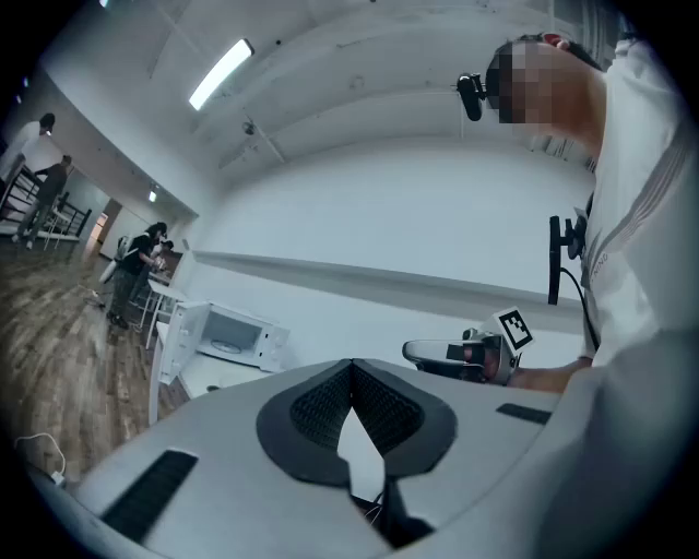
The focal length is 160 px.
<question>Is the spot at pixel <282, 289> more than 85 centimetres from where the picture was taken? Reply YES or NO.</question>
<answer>YES.</answer>
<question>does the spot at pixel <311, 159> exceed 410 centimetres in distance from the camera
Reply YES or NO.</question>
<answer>NO.</answer>
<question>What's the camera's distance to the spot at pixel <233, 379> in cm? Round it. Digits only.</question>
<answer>54</answer>
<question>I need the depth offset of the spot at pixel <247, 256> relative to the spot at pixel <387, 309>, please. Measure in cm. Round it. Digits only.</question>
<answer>49</answer>
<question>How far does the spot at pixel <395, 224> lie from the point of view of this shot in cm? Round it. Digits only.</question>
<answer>101</answer>
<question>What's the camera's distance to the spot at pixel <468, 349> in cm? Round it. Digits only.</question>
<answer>18</answer>
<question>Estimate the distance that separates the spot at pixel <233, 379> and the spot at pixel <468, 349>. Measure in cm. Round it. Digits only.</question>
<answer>80</answer>
